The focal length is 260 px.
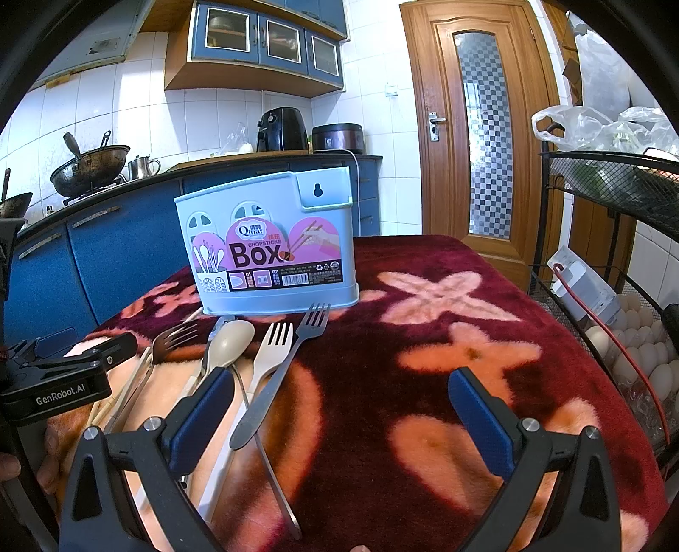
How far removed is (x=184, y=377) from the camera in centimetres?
17.0

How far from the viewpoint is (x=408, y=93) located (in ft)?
3.88

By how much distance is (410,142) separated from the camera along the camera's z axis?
134.1 centimetres

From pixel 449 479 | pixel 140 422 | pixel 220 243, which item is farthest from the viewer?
pixel 220 243

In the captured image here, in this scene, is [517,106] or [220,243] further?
[517,106]

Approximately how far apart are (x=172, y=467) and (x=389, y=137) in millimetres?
1729

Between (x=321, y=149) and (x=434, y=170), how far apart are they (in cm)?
67.6

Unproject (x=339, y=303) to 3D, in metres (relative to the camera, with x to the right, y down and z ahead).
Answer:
(-0.001, 0.010, 0.273)

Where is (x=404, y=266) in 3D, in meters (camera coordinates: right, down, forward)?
(0.090, -0.039, 0.358)

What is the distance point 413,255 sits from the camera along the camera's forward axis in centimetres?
39.9

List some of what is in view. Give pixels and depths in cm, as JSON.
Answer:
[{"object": "steel fork", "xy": [305, 331], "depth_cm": 22.4}, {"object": "beige fork", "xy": [270, 352], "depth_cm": 19.4}]

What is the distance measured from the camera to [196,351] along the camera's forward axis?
0.20 metres

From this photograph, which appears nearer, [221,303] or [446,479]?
[446,479]

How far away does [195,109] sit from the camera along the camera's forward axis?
933 millimetres

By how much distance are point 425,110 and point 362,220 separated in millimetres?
785

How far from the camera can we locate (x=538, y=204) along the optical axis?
1.05 metres

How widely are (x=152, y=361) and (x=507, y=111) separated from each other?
165.9 cm

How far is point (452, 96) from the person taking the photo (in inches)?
40.82
